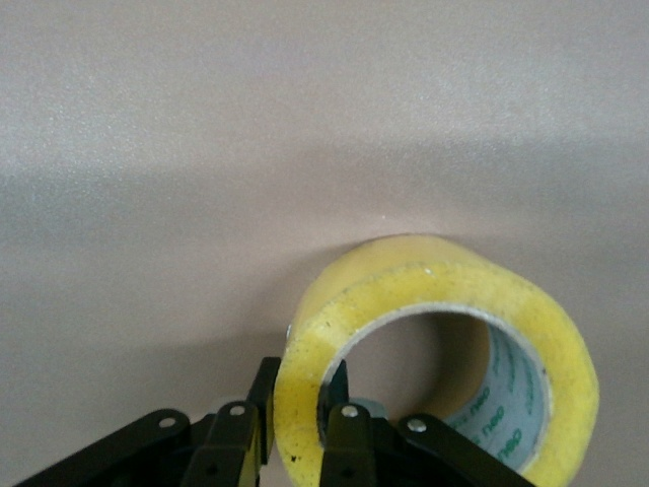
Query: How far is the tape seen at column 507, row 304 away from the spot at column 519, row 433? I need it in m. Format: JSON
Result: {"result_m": 0.053}
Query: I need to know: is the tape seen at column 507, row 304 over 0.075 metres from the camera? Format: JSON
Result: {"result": true}
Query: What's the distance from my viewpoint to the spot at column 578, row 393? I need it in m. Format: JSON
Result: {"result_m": 0.129}
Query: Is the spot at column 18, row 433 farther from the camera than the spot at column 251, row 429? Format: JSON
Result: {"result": true}
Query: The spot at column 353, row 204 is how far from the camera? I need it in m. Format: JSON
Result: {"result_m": 0.162}
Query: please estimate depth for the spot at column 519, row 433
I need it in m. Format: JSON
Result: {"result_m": 0.141}
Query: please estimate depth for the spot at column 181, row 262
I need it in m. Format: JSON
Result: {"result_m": 0.160}
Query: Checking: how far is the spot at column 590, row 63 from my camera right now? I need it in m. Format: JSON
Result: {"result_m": 0.159}
